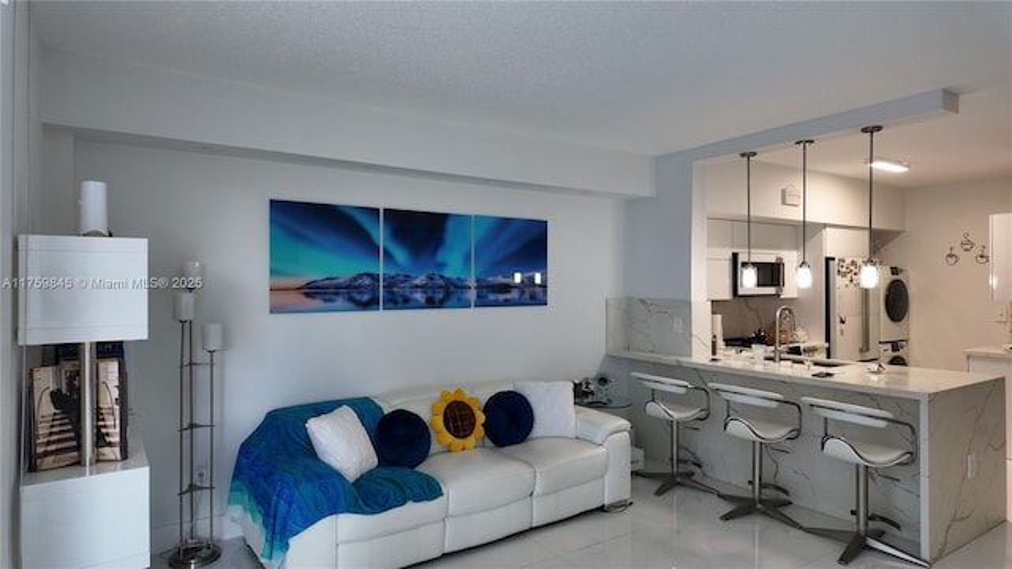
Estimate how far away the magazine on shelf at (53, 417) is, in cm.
215.4
